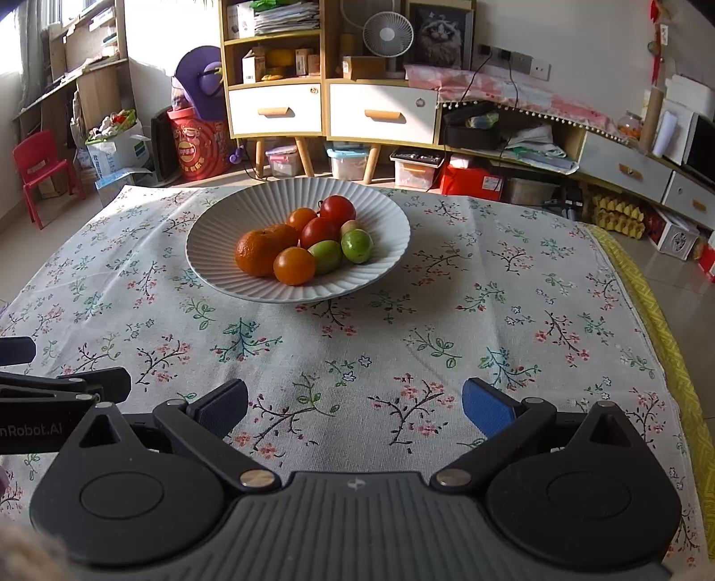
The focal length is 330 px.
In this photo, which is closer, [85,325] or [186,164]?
[85,325]

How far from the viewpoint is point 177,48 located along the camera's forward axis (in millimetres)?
1051

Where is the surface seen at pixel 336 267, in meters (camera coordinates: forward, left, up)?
(0.284, 0.016, 0.031)

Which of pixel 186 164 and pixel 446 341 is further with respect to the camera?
pixel 186 164

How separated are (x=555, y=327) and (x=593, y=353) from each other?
1.69 inches

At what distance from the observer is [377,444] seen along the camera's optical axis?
19.1cm

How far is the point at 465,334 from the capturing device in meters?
0.25

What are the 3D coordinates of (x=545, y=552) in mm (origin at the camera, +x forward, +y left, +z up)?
(33, -28, -37)

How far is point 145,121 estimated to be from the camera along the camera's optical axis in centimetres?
130.3

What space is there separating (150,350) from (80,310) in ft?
0.44

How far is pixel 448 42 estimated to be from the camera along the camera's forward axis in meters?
0.93

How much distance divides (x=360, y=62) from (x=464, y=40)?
448mm

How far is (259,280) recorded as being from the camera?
269 millimetres

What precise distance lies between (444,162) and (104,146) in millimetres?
1515

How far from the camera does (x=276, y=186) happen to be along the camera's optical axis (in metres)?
0.36

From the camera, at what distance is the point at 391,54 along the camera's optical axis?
3.009ft

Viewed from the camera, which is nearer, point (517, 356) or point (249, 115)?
point (517, 356)

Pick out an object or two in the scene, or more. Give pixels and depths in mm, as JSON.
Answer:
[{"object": "floral tablecloth", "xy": [491, 291], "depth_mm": 283}, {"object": "white ribbed bowl", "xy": [223, 233], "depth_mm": 309}]
